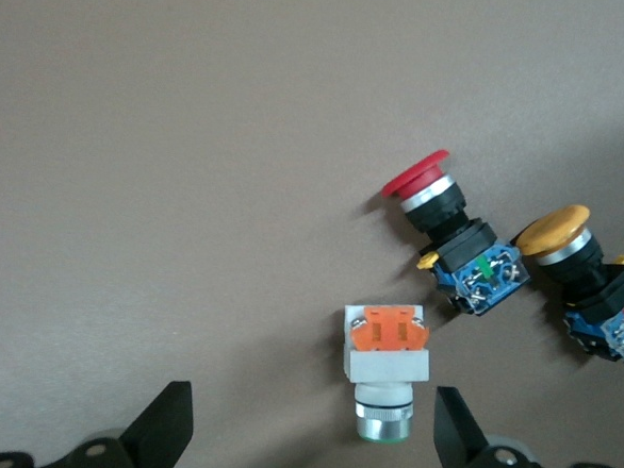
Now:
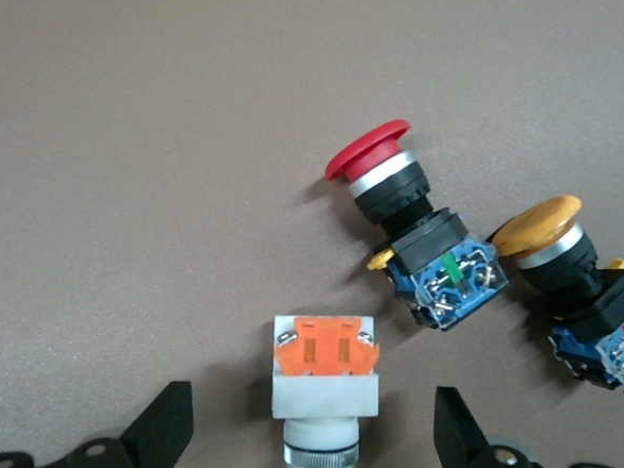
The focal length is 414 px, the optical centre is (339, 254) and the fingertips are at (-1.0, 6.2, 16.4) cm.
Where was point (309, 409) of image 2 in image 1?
[376, 376]
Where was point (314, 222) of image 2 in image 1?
[371, 230]
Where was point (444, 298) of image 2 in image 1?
[478, 290]
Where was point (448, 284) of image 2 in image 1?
[481, 279]
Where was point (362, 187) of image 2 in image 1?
[412, 205]
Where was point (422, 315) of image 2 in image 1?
[460, 303]
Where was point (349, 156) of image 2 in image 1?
[403, 182]
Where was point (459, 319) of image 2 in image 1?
[490, 306]
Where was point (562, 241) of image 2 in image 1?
[574, 244]
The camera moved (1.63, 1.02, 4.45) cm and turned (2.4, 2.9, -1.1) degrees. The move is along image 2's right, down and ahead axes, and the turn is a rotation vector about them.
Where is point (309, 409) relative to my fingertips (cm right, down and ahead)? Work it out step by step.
Same point in image 1: (376, 376)
Lens distortion: small
With the camera's turn undone = (376, 376) rotated by (-2.4, -2.9, 1.1) degrees = (353, 395)
Disparity in x = 353 - 309 = 44 px
Pixels from centre = 353 - 339 = 14 px
Depth = (focal length · move right - pixels from centre · move ahead) / disparity = (414 · 1.63 - 14 · 4.45) / 44 = (674.82 - 62.3) / 44 = 612.52 / 44 = 13.9 cm
Right of the camera = (x - centre x) · depth / focal length = (309 - 339) · 13.9 / 414 = -1.0 cm
Down from the camera = (y - centre y) · depth / focal length = (409 - 254) · 13.9 / 414 = 5.2 cm
Offset = (right, down, depth) - fingertips = (-1.0, 5.2, 13.9) - (-1.0, 6.2, 16.4) = (0.0, -1.0, -2.5) cm
Is that point where the fingertips would close? maybe
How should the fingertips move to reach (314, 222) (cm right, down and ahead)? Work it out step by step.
Same point in image 1: (371, 230)
Lens distortion: small
With the camera's turn undone = (371, 230) rotated by (-2.4, -2.9, 1.1) degrees = (350, 248)
Disparity in x = 350 - 314 = 36 px
Pixels from centre = 350 - 339 = 11 px
Depth = (focal length · move right - pixels from centre · move ahead) / disparity = (414 · 1.63 - 11 · 4.45) / 36 = (674.82 - 48.95) / 36 = 625.87 / 36 = 17.4 cm
Right of the camera = (x - centre x) · depth / focal length = (314 - 339) · 17.4 / 414 = -1.1 cm
Down from the camera = (y - centre y) · depth / focal length = (222 - 254) · 17.4 / 414 = -1.3 cm
Offset = (right, down, depth) - fingertips = (-1.1, -1.3, 17.4) - (-1.0, 6.2, 16.4) = (-0.1, -7.5, 1.0) cm
Is that point where the fingertips would close? no
